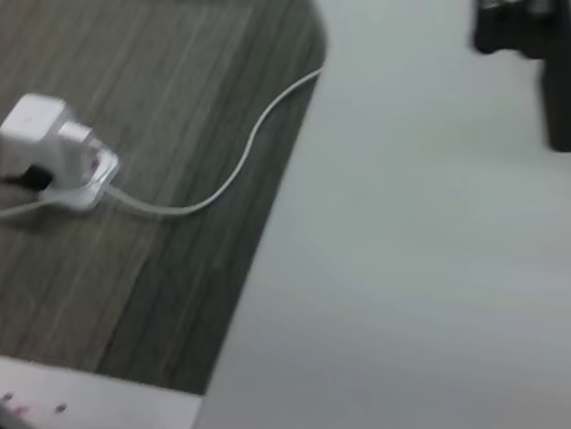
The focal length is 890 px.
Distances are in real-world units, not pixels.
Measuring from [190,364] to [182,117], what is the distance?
1.421ft

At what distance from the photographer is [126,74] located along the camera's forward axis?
1555 millimetres

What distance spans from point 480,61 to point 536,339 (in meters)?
0.11

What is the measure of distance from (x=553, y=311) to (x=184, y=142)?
3.975 ft

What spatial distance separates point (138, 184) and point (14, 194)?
0.21m

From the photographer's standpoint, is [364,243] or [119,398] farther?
[119,398]

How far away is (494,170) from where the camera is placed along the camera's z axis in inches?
11.65

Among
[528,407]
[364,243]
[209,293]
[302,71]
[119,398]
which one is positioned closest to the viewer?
[528,407]

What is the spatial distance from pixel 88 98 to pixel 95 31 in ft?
0.52

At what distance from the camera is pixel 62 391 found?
0.85 m

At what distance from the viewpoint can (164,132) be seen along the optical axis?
1.46 m

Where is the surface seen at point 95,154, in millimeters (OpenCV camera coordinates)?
(-299, -96, 1448)

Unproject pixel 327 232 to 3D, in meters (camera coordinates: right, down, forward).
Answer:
(0.014, 0.006, 0.298)

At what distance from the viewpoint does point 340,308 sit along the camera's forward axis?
0.925 feet

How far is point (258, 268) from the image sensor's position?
0.975ft

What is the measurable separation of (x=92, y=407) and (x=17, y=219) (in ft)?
2.20

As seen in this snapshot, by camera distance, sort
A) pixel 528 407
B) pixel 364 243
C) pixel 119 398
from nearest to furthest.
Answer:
pixel 528 407 → pixel 364 243 → pixel 119 398

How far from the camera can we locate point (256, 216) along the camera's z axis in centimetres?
133.4

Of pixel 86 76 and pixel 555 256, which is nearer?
pixel 555 256

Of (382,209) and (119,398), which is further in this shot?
(119,398)

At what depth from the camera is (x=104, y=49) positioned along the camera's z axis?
5.260ft

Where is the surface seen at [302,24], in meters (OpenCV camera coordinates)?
(0.028, -0.326, 1.522)

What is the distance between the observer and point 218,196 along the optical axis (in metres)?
1.37
